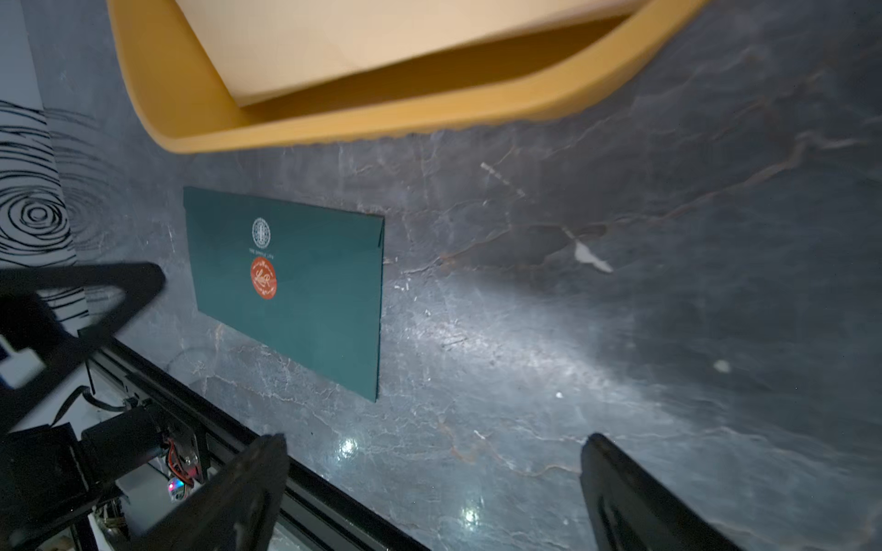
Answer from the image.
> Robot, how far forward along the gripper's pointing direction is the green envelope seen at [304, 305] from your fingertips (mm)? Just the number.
122
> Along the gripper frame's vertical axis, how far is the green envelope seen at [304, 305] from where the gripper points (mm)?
down: 27
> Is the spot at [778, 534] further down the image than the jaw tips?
yes
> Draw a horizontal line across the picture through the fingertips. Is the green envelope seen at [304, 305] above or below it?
above
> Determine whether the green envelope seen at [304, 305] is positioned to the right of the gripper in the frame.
no
